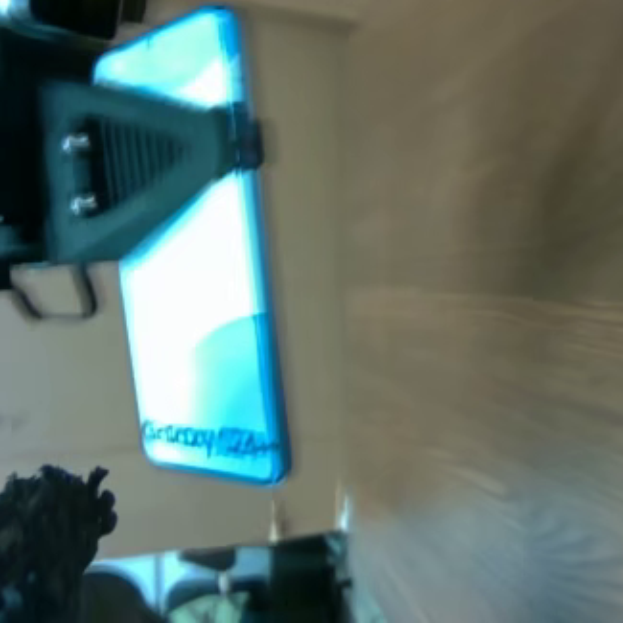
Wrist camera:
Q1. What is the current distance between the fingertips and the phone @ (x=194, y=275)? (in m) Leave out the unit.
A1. 0.140

